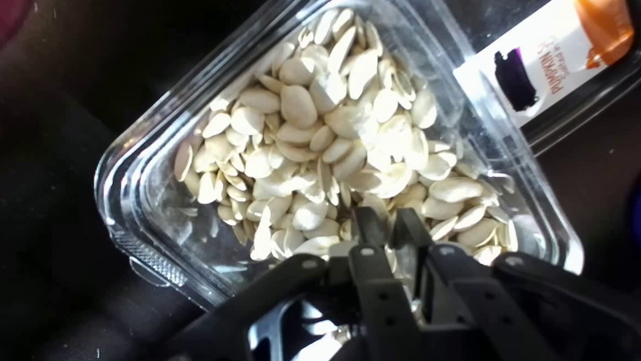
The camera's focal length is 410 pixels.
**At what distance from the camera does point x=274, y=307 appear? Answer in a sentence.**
The camera is separated from point x=274, y=307 by 99 mm.

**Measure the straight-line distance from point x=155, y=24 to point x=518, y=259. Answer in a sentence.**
Taking depth into account, point x=155, y=24 and point x=518, y=259 are 172 mm apart.

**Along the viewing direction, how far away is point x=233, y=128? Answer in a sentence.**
The distance between the lens and point x=233, y=128 is 166 mm.

